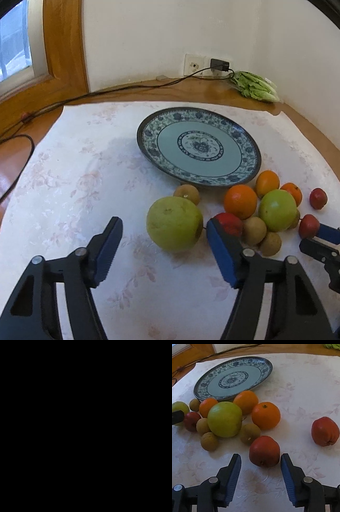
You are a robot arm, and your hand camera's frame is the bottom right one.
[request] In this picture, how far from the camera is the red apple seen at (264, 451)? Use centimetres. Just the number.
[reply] 11.2
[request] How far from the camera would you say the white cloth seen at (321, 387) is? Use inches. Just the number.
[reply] 7.3
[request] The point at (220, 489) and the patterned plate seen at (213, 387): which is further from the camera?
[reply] patterned plate seen at (213, 387)
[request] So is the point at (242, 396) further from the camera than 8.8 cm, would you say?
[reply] yes
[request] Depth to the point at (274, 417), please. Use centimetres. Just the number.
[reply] 14.3
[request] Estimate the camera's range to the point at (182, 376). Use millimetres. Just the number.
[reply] 398
